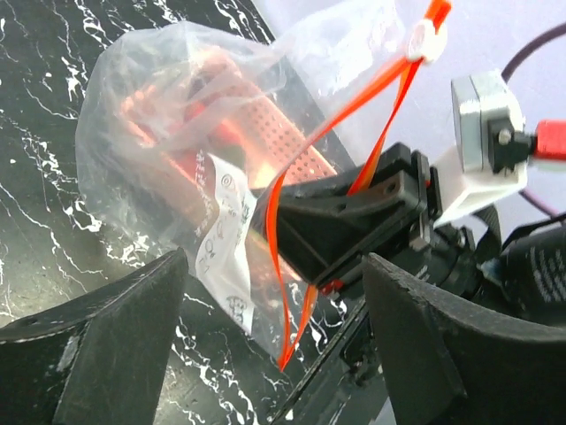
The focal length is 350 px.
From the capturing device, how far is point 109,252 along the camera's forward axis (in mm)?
384

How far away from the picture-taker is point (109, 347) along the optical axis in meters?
0.082

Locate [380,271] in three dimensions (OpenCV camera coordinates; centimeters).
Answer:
(3.6, 1.9, 11.8)

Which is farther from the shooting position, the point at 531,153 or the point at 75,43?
the point at 75,43

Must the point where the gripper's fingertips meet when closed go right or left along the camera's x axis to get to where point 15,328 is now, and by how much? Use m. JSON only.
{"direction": "left", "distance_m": 0.049}

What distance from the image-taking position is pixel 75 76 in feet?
1.420

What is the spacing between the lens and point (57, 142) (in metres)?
0.391

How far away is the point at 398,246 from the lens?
201 millimetres

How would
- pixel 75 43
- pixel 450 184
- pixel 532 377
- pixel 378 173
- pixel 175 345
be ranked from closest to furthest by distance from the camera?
pixel 532 377
pixel 450 184
pixel 378 173
pixel 175 345
pixel 75 43

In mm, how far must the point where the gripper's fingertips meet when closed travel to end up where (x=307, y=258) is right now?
93

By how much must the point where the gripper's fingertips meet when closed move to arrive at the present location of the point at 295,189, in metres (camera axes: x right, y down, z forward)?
(0.015, -0.036, 0.089)

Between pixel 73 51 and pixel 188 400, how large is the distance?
45.2cm

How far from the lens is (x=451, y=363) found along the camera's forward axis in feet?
0.232

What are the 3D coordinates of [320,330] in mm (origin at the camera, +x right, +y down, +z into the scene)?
(67, 176, 528)

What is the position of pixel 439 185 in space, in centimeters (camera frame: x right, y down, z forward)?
(9.5, -1.7, 20.2)

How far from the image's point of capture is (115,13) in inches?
19.95

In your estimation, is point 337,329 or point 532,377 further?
point 337,329

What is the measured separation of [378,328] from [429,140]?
66.1 centimetres

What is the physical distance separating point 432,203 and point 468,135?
4.1 cm

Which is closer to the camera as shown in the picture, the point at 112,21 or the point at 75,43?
the point at 75,43

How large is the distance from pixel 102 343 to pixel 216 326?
0.369 meters

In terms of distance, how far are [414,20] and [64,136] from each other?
60.5cm

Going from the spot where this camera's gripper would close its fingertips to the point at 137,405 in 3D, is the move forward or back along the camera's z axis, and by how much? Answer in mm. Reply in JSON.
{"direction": "back", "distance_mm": 51}

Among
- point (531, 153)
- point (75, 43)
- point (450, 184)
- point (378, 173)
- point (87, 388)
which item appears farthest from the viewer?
point (75, 43)

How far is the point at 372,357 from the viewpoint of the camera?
545 mm

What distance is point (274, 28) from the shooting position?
29.80 inches

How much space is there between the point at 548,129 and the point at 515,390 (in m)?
0.148
